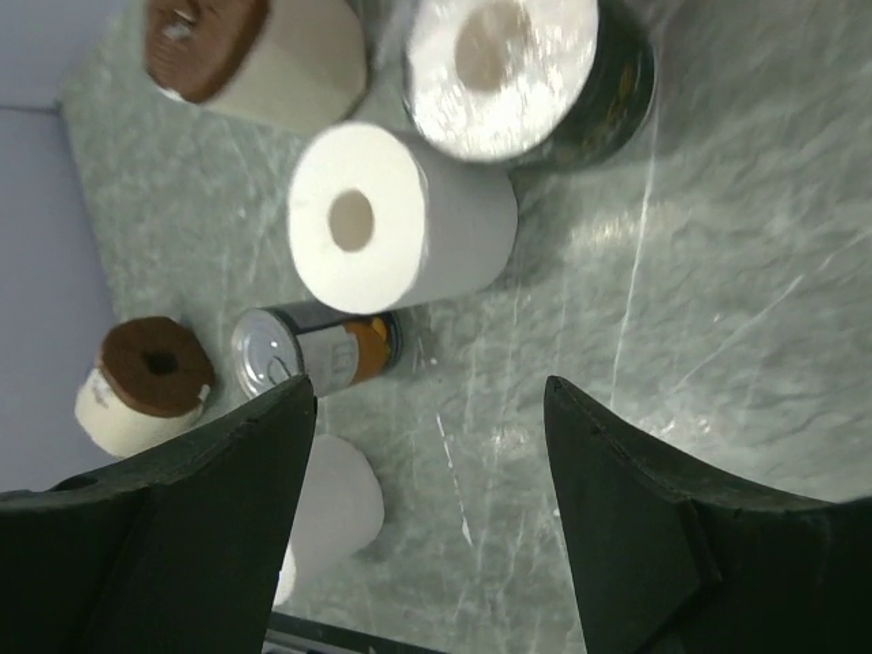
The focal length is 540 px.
Query: Want the brown lid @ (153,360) farther from the image centre? Push it from which side, right or left?
Result: right
Query: A guess about which side of the brown lid the roll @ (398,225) is on turned out correct. Which side was guessed, left or right?
Result: right
